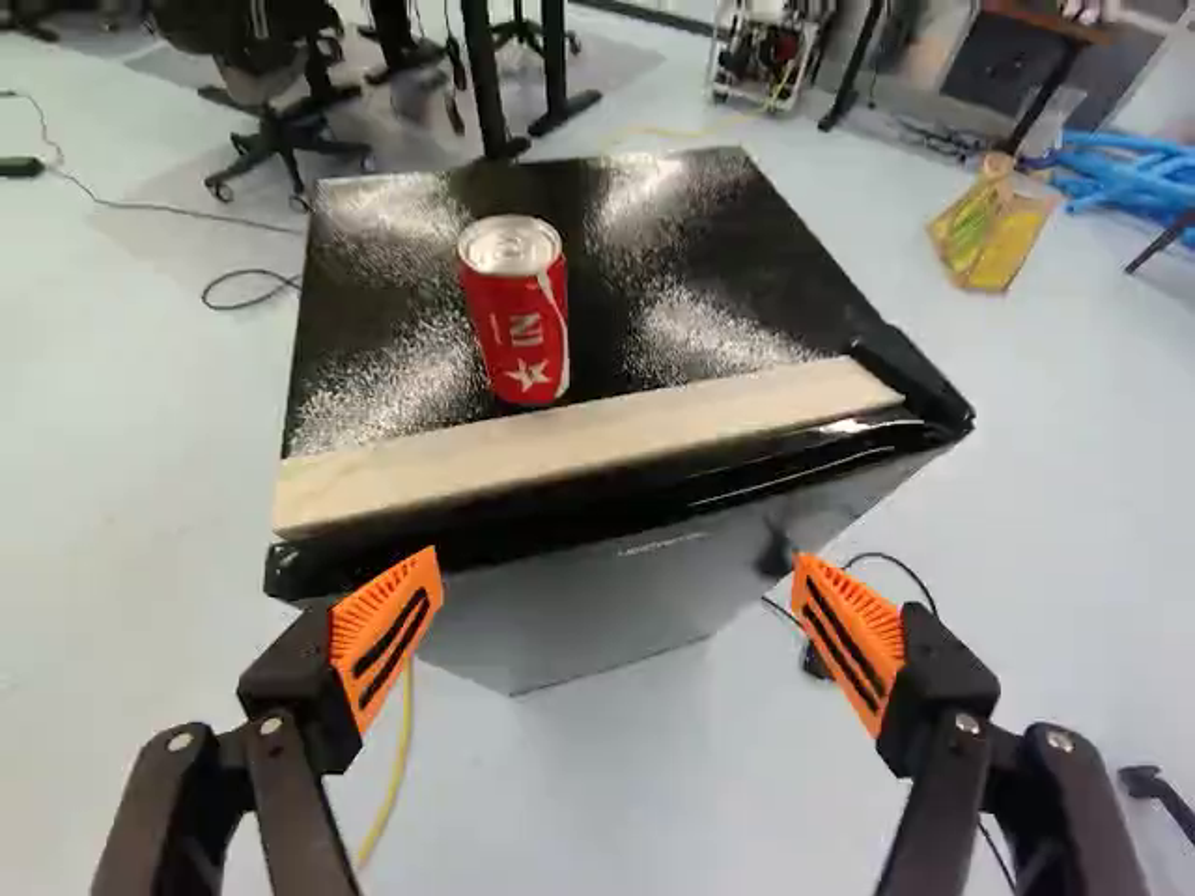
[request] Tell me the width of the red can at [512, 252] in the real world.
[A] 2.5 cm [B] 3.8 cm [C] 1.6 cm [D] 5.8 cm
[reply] D
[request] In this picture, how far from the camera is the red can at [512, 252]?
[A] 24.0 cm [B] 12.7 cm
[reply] A
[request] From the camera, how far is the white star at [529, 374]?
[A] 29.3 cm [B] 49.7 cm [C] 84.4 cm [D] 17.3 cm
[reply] A
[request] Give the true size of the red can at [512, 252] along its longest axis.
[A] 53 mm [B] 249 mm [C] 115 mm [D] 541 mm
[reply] C
